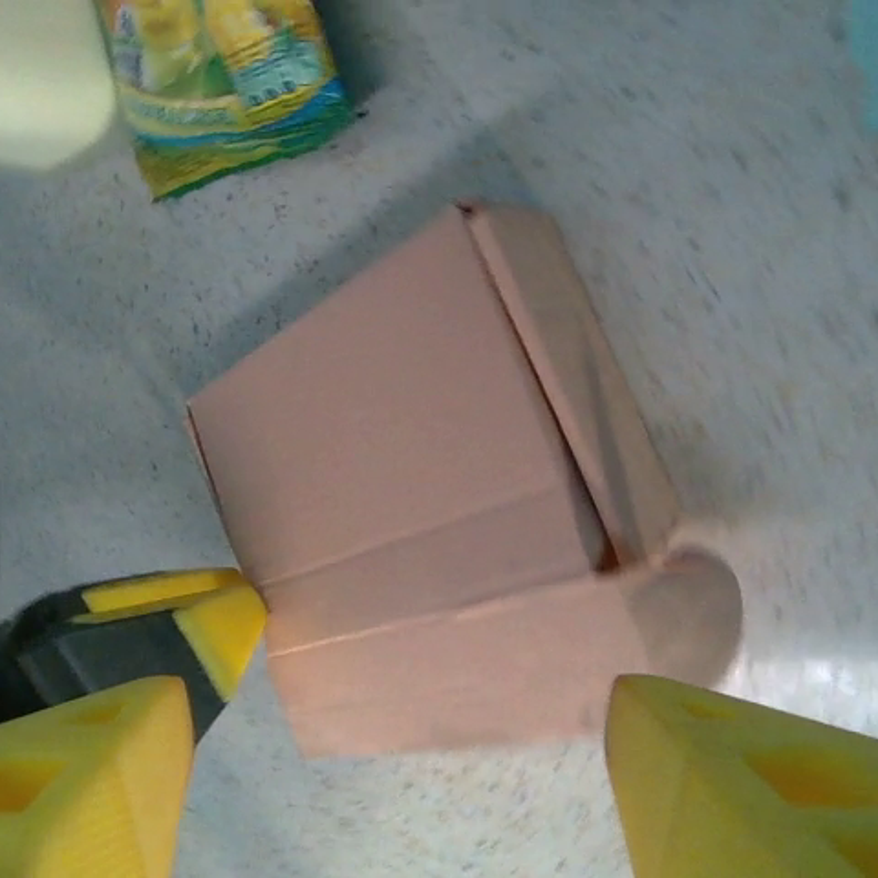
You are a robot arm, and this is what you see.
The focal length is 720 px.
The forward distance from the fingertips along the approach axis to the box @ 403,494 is 11.4 cm.
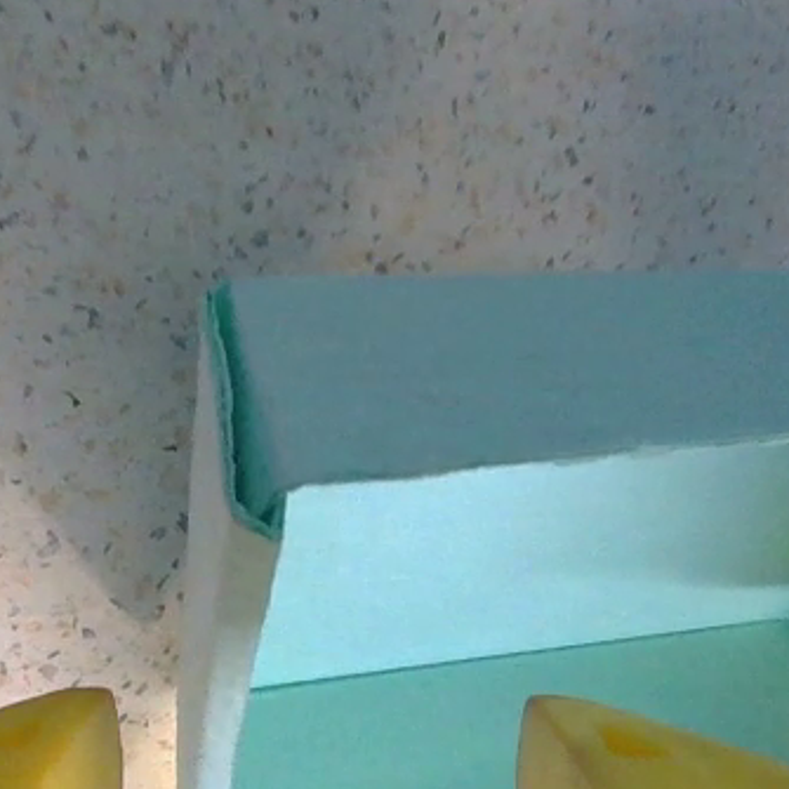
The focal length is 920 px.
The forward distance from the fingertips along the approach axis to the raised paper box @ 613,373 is 3.4 cm.
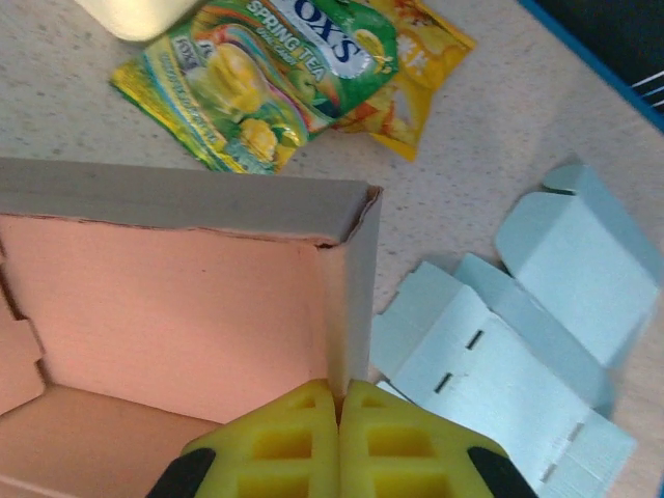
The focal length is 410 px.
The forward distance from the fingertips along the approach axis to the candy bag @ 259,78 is 22.7 cm.
